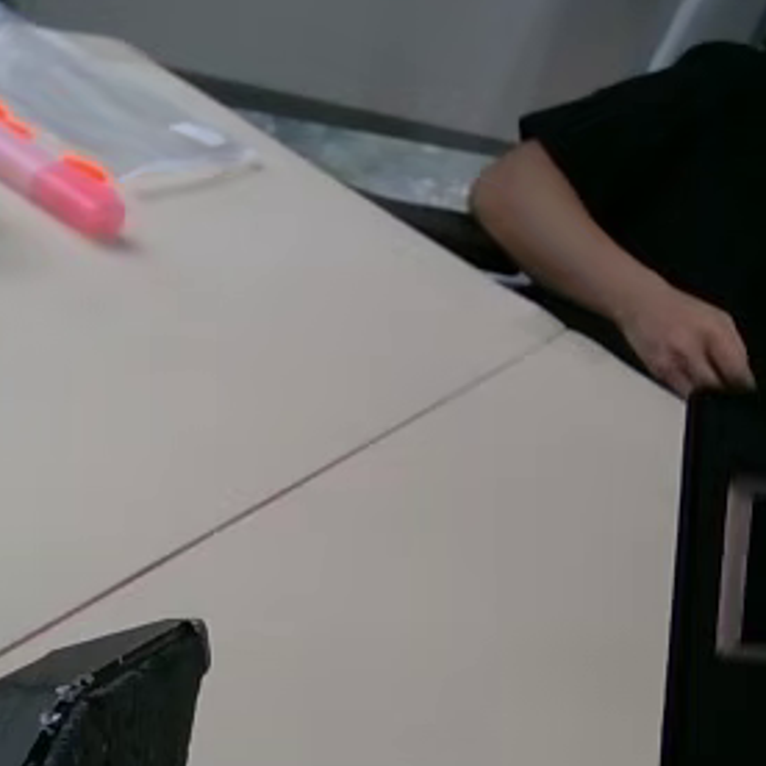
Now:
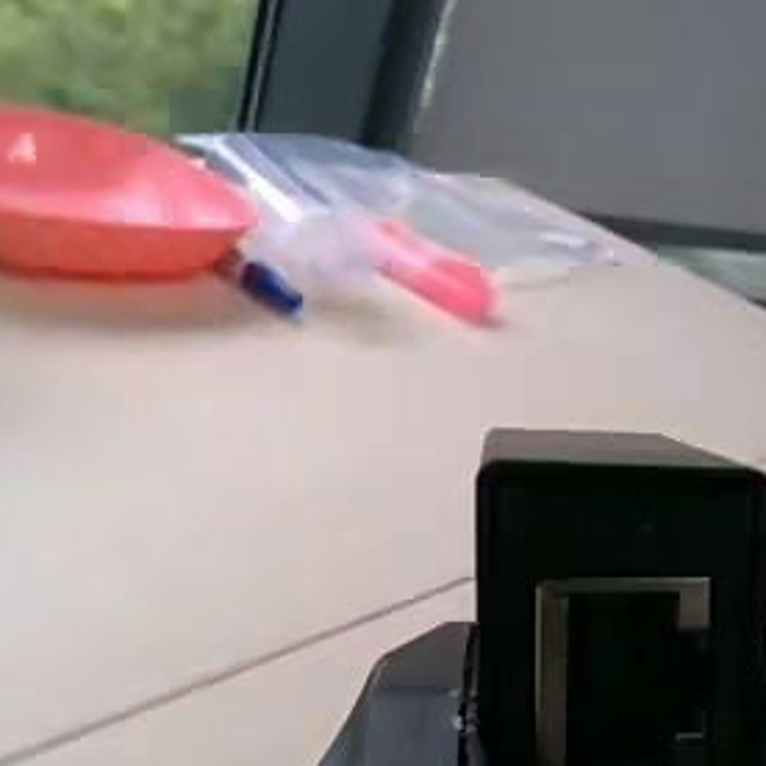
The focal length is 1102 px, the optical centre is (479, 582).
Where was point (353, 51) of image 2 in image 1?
out of view
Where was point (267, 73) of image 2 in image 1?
out of view
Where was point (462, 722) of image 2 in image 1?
on the gripper
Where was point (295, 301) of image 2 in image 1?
out of view
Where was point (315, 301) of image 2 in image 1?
out of view
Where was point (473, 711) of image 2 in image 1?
on the gripper
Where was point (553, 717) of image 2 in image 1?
moved
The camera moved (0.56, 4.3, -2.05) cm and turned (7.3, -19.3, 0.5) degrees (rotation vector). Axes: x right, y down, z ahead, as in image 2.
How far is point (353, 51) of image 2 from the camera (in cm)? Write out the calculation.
Same point in image 1: out of view, so can't triangulate
Depth ≈ 80.2 cm
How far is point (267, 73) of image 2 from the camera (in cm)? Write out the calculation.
Same point in image 1: out of view, so can't triangulate
Depth ≈ 82.2 cm
